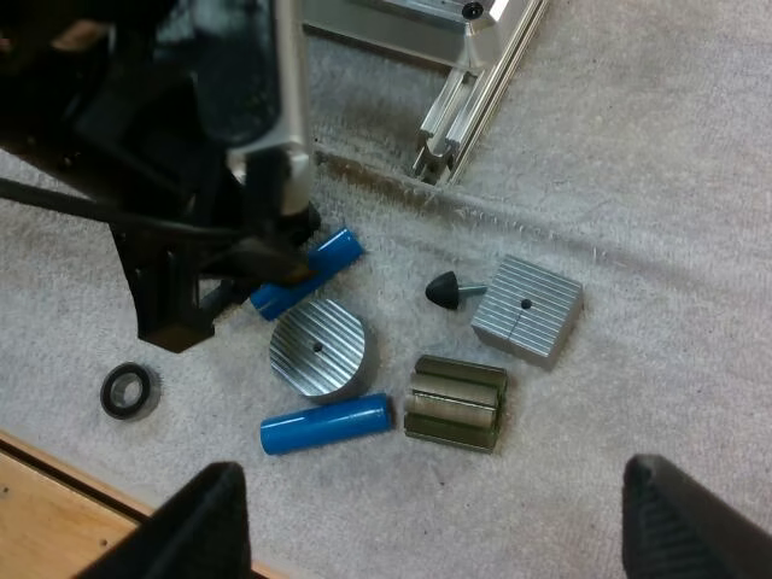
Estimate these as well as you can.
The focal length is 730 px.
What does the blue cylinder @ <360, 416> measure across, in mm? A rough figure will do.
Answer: 17 mm
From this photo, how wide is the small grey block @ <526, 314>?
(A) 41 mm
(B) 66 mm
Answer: A
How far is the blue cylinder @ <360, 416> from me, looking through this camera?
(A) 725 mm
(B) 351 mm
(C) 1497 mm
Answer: B
